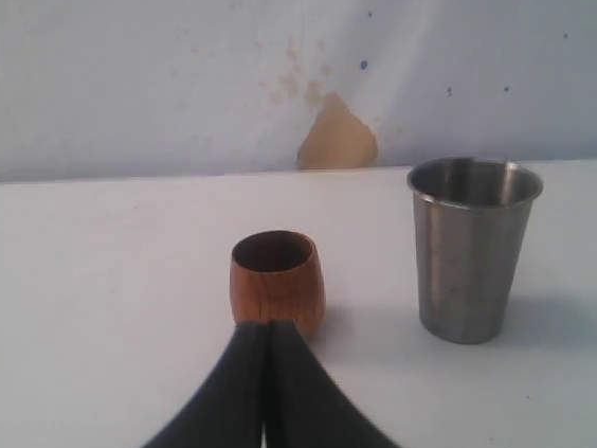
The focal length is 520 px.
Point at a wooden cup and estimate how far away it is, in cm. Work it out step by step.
Position in the image: (278, 280)
Endpoints: (230, 283), (323, 283)
Size in pixels = 323 - 230 = 93 px
Actual size ~ 7.3 cm
Distance = focal length * actual size / size in pixels = 520 * 7.3 / 93 = 40.8 cm
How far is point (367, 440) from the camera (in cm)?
7.1
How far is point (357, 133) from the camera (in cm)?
76.0
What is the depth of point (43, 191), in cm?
78.9
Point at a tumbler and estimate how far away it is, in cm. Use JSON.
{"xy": [469, 250], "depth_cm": 35.2}
